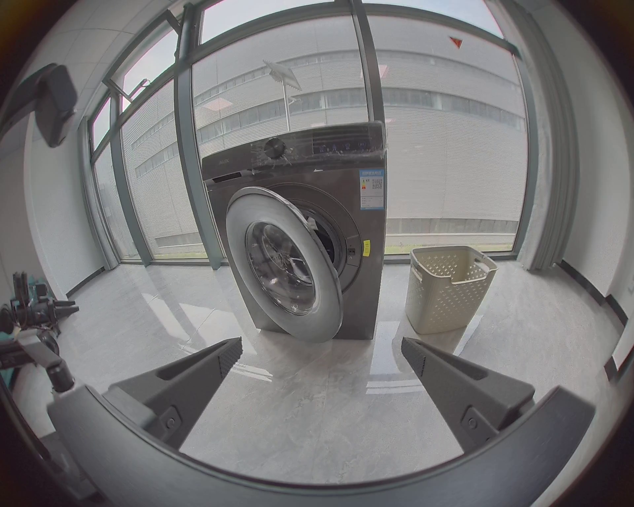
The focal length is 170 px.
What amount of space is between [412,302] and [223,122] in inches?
70.21

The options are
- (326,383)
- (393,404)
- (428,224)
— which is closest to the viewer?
(393,404)

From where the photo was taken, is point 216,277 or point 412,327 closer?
point 412,327

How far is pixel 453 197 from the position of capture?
1.039 meters

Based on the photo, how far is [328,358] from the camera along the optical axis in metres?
0.672

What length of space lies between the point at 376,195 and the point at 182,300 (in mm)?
1487

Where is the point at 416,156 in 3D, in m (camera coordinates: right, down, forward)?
(0.662, -0.648, 0.959)

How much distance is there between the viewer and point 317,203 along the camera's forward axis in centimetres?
48.7

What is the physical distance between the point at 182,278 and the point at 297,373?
4.989ft

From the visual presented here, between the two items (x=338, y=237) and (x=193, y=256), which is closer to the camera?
(x=338, y=237)

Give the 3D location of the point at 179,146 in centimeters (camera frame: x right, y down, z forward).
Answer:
(-113.1, -87.9, 101.5)

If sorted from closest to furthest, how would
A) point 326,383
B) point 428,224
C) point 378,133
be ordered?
point 378,133 < point 326,383 < point 428,224

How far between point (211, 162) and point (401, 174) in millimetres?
1104

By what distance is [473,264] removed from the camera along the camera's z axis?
2.240ft

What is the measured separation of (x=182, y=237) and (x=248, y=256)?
166.4 centimetres

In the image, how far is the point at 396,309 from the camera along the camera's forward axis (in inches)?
34.45

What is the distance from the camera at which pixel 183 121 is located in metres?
0.950

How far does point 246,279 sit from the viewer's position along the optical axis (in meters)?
0.608

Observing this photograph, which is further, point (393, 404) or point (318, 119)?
point (318, 119)

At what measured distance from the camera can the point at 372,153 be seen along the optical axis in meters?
0.385

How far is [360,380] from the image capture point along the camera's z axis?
0.563 metres

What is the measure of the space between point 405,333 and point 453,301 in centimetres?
27.3

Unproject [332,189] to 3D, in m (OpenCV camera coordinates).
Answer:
(0.040, -0.176, 0.457)
